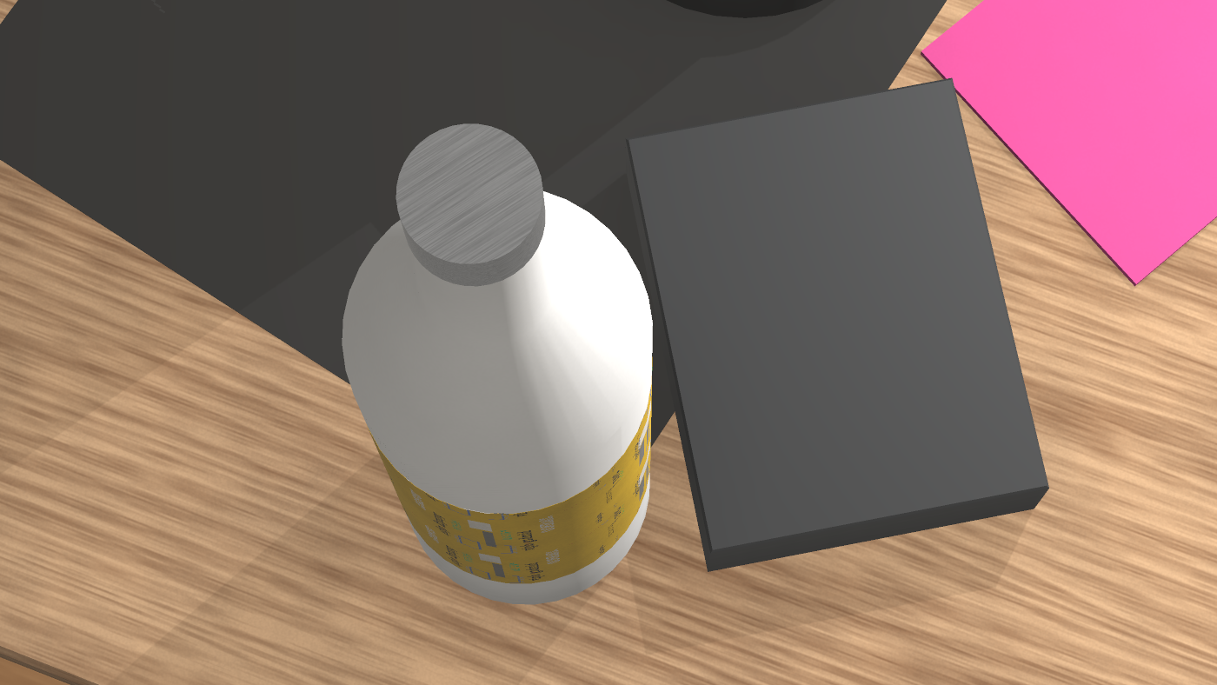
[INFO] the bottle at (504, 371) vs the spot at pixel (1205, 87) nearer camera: The bottle at (504, 371)
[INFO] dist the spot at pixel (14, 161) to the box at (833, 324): 268mm
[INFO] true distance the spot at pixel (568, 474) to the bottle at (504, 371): 52mm
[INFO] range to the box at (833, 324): 832mm
